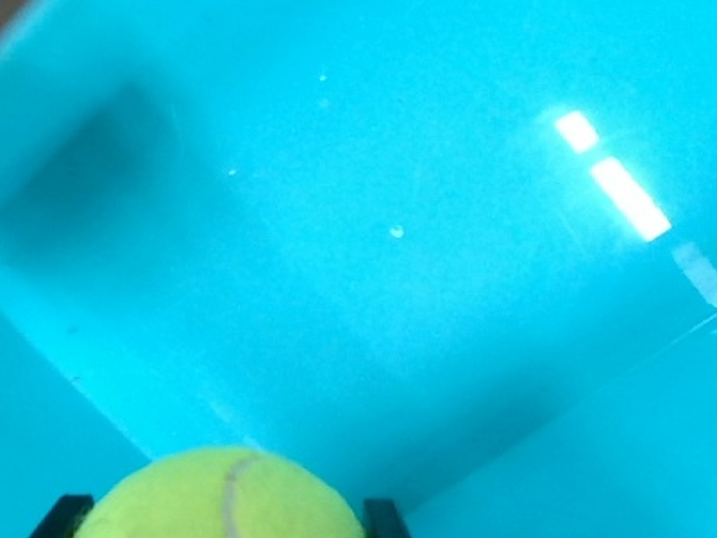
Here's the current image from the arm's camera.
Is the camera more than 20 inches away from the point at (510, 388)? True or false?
false

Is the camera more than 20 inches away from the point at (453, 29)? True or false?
false

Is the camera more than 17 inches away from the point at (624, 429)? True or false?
false

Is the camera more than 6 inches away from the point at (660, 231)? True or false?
true

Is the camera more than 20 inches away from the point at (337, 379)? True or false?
false

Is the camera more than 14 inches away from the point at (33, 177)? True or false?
false

